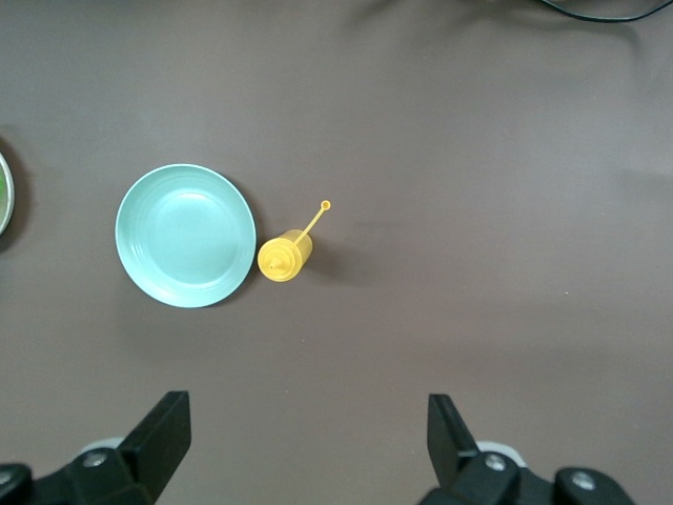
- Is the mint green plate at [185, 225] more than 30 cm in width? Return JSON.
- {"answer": false}
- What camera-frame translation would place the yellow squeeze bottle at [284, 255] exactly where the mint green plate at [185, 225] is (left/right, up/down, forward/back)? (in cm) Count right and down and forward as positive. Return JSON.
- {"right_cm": -16.1, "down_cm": -4.2, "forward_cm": 15.0}
